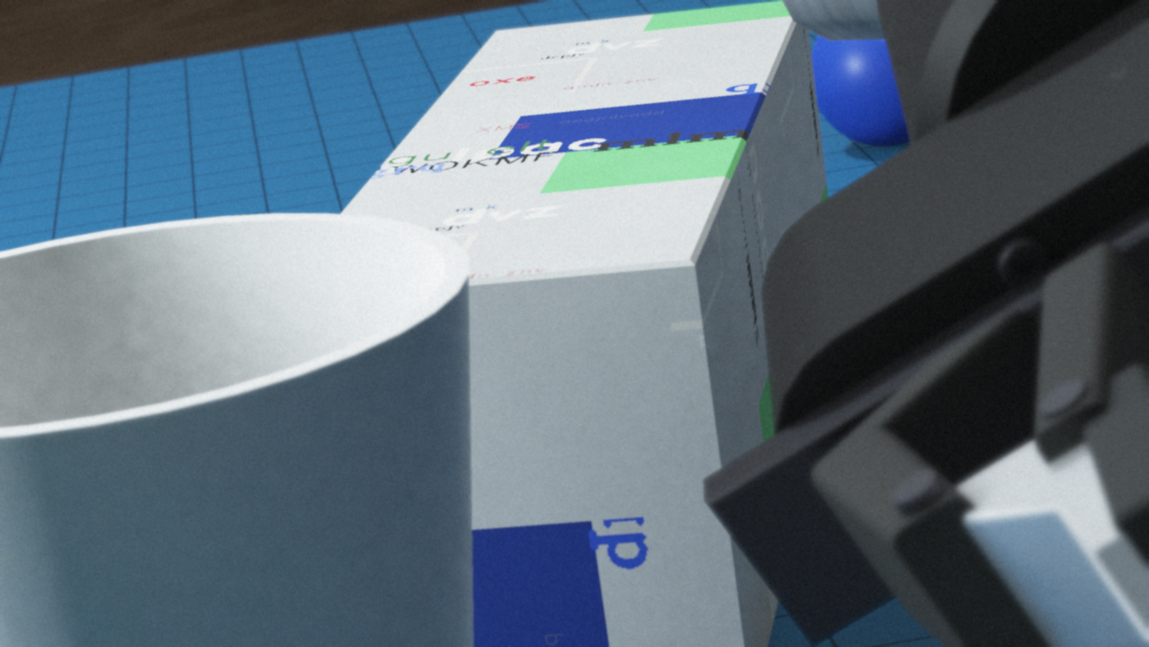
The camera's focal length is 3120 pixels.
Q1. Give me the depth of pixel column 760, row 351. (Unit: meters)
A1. 0.542 metres

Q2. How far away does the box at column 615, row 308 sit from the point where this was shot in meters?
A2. 0.478 metres

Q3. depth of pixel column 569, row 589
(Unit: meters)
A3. 0.493 metres

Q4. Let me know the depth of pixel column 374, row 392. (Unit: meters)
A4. 0.356 metres

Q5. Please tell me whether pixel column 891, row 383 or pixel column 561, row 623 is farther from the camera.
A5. pixel column 561, row 623

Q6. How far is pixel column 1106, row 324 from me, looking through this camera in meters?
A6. 0.277 metres

